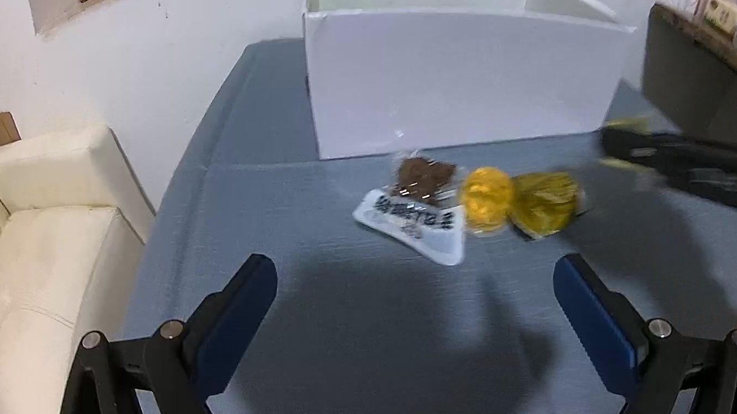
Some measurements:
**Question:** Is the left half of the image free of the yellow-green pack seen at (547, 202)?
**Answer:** yes

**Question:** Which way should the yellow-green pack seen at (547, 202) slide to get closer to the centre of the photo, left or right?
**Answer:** left

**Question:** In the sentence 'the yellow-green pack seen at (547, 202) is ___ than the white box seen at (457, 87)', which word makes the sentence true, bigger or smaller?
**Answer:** smaller

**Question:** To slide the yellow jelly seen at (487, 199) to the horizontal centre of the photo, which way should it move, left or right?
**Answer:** left

